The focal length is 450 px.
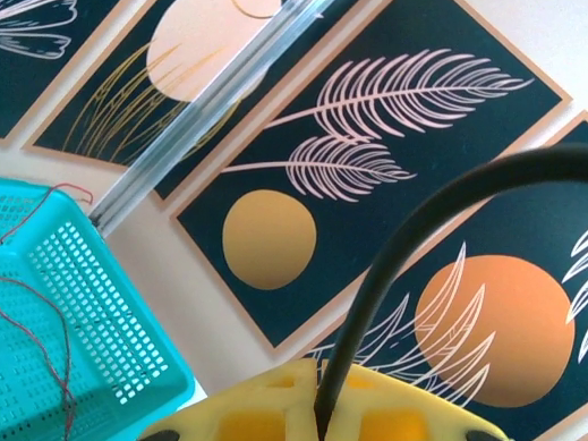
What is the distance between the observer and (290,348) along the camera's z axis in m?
0.778

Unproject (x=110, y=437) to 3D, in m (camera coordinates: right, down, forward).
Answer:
(-0.172, 0.203, 0.422)

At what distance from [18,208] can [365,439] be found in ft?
2.111

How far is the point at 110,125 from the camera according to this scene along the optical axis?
28.55 inches

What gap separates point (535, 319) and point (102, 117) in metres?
0.724

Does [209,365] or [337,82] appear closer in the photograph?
[337,82]

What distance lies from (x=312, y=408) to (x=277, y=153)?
2.434 feet

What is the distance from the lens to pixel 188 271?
0.848 metres

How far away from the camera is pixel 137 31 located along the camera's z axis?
0.612 meters

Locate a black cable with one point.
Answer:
[400,230]

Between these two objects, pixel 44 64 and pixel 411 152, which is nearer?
pixel 44 64

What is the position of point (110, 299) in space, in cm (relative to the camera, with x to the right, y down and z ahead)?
(-24.5, 10.6, 60.4)

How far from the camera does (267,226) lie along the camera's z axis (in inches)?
31.49

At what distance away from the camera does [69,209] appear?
63.3 centimetres

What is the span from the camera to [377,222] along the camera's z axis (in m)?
0.735

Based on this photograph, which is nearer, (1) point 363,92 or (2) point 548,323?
(2) point 548,323

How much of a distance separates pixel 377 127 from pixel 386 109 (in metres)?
0.033

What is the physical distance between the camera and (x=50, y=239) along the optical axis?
2.076 ft
